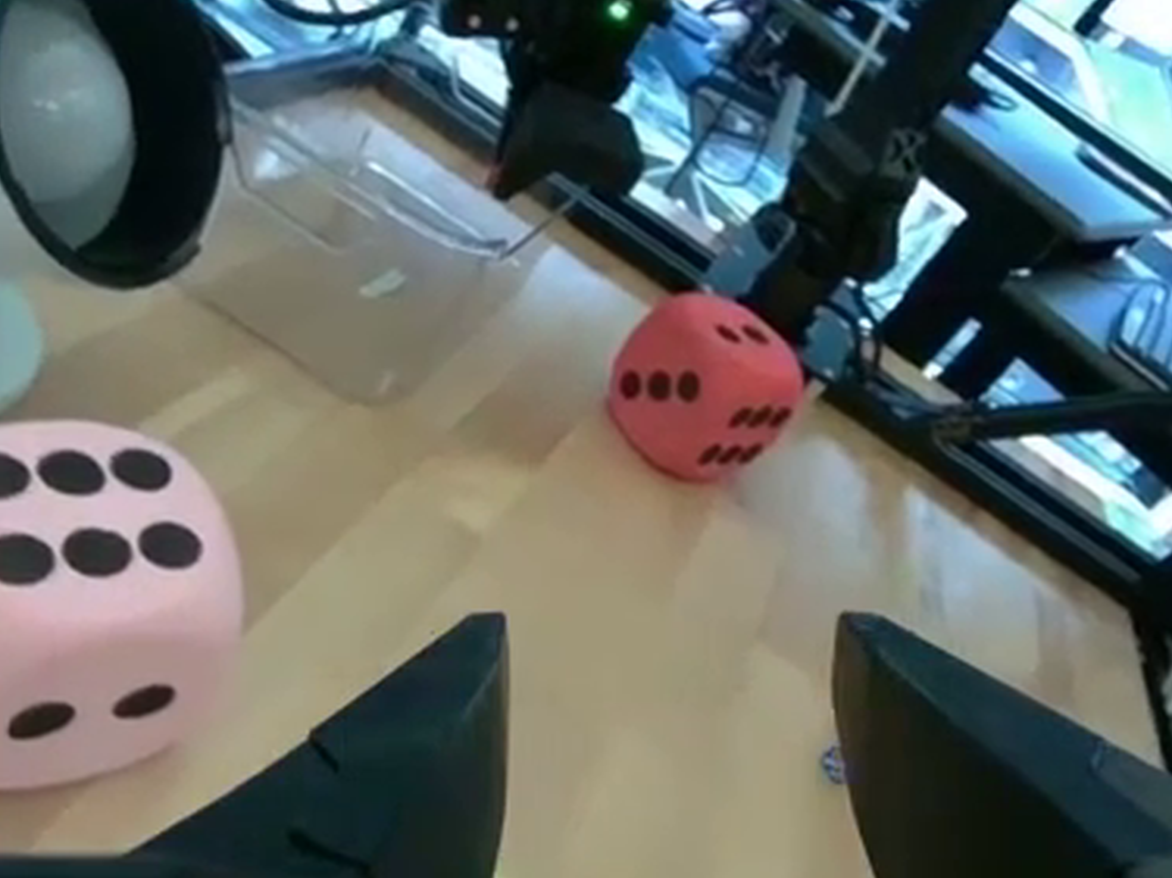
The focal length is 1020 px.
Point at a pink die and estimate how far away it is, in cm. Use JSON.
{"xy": [54, 538], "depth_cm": 29.1}
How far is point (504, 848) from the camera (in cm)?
40.6
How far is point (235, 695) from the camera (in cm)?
39.5
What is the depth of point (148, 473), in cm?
32.7
